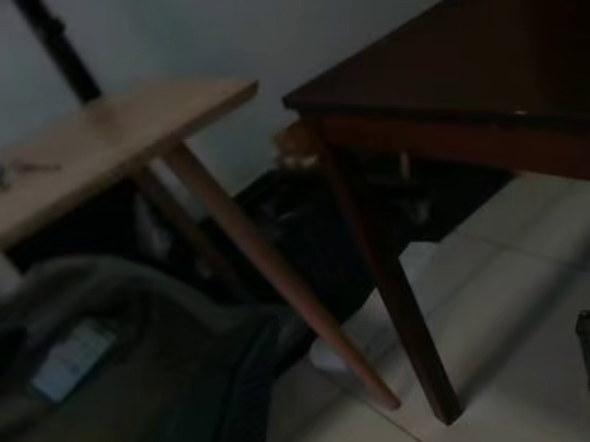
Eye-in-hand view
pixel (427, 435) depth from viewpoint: 1.032 m.
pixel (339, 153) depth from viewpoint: 0.818 m.
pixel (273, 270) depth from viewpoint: 1.033 m.
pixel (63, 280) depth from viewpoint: 1.210 m.
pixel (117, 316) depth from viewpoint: 1.120 m.
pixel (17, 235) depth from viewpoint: 0.799 m.
